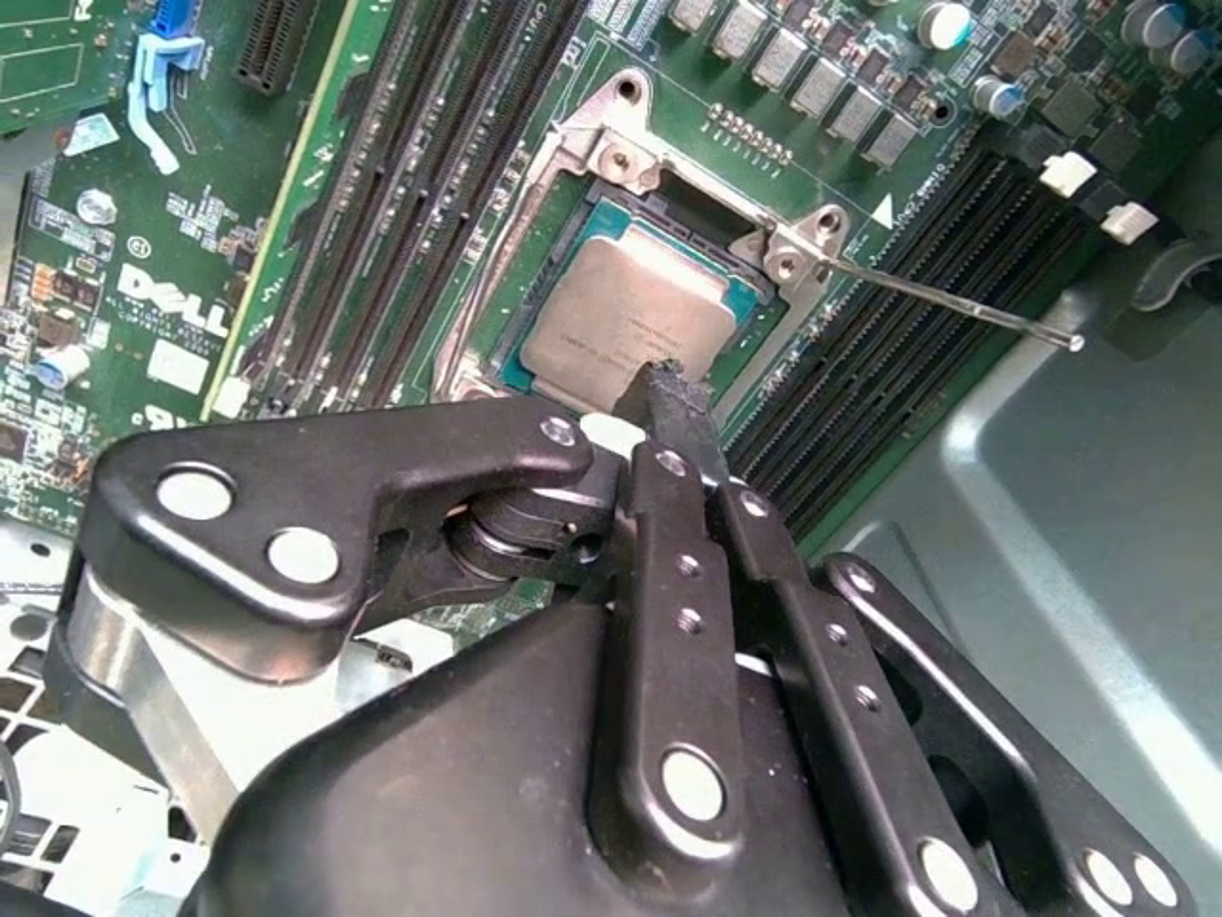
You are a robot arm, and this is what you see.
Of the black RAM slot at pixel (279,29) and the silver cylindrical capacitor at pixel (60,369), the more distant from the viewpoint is the silver cylindrical capacitor.
